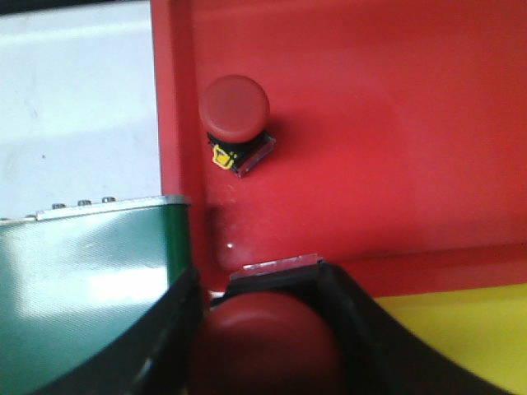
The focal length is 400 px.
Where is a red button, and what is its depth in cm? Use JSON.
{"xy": [233, 103], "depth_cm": 22.6}
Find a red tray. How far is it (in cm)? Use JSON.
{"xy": [396, 164], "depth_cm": 29.2}
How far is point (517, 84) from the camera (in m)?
0.302
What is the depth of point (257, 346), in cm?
8.8
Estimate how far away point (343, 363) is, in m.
0.090
